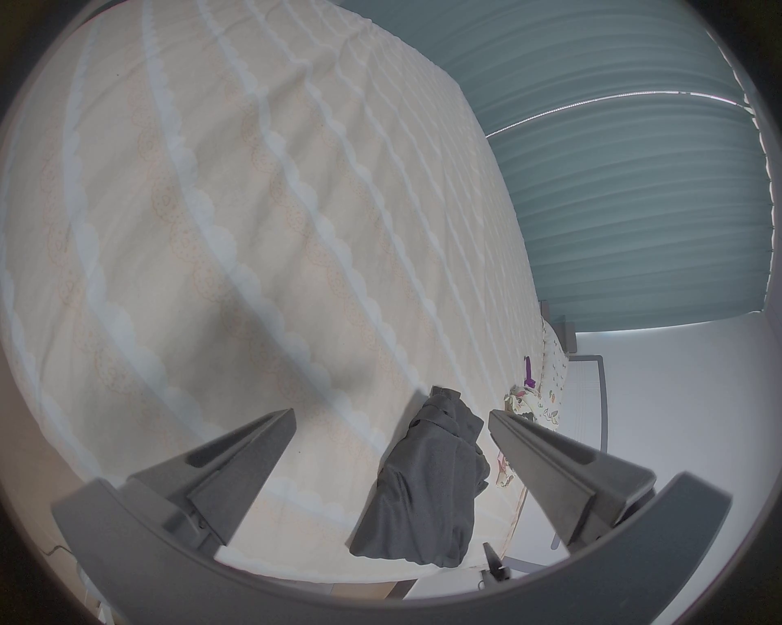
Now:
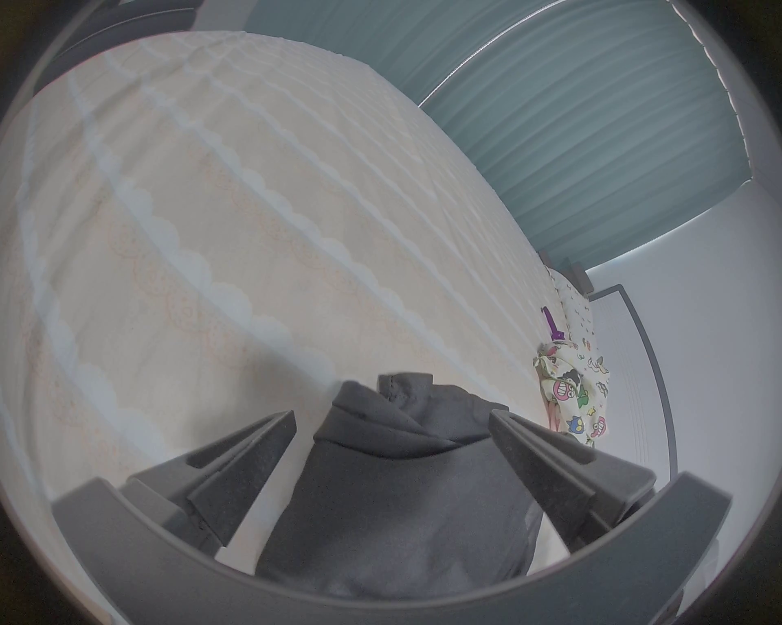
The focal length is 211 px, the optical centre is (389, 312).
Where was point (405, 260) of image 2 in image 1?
[457, 316]
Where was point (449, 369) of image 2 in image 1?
[459, 389]
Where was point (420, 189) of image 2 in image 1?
[475, 254]
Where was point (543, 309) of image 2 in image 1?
[525, 358]
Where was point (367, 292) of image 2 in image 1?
[438, 337]
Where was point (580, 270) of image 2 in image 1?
[571, 330]
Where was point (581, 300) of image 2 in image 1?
[561, 357]
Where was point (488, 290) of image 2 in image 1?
[493, 339]
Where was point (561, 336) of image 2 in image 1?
[532, 383]
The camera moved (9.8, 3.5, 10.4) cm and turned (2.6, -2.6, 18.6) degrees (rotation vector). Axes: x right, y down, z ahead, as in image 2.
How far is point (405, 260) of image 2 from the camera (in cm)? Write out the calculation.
Same point in image 1: (457, 316)
Lens distortion: small
Corrected for the turn = (457, 316) rotated by (-2.6, 2.6, -18.6) degrees = (467, 302)
Shift in x = 467 - 405 = 62 px
Pixels from centre = 467 - 389 = 78 px
Depth = (focal length * move right - pixels from centre * move ahead) / shift = (211 * 9.8 - 78 * 10.4) / 62 = (2067.8 - 811.2) / 62 = 1256.6 / 62 = 20.3 cm
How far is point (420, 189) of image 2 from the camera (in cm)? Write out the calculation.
Same point in image 1: (475, 254)
Lens distortion: too large to triangulate
Depth by eye ~ 28.4 cm
